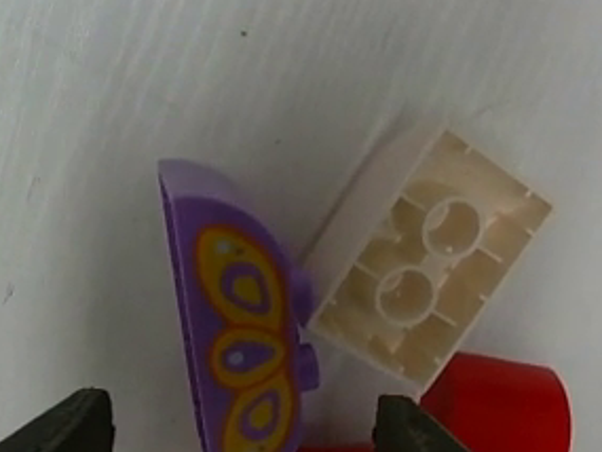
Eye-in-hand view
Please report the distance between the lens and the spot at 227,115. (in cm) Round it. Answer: Close to 17 cm.
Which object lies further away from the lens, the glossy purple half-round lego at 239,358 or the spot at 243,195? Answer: The farther one is the spot at 243,195.
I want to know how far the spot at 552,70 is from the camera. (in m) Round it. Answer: That's 0.18 m.
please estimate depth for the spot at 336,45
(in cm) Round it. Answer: The camera is 17 cm from the spot at 336,45.
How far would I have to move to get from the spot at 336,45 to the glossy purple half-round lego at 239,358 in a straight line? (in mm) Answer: Roughly 66 mm in a straight line.
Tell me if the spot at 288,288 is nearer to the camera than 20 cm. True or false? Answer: True
